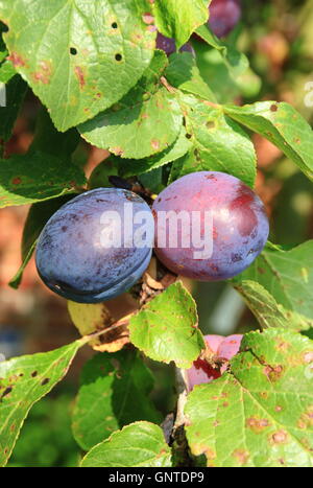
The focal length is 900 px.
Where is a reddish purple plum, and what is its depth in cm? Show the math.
Position in the image: (209, 226)
Opposite edges: (155, 226), (268, 227)
Span in the image = √((268 - 155)² + (227 - 226)²) = 113 px
Actual span ≈ 4.0 cm
Distance from the camera = focal length · actual span / span in the image = 900 · 4.0 / 113 = 31.9 cm
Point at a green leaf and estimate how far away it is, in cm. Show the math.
Position in the image: (139, 118)
Opposite edges: (104, 148), (168, 91)
Span in the image = √((168 - 104)² + (148 - 91)²) = 86 px
Actual span ≈ 3.0 cm
Distance from the camera = focal length · actual span / span in the image = 900 · 3.0 / 86 = 31.4 cm
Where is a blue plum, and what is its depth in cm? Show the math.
Position in the image: (96, 245)
Opposite edges: (47, 285), (146, 204)
Span in the image = √((146 - 47)² + (285 - 204)²) = 128 px
Actual span ≈ 4.3 cm
Distance from the camera = focal length · actual span / span in the image = 900 · 4.3 / 128 = 30.2 cm
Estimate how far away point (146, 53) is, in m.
0.298
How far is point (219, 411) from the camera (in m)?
0.309
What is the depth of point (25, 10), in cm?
28.9
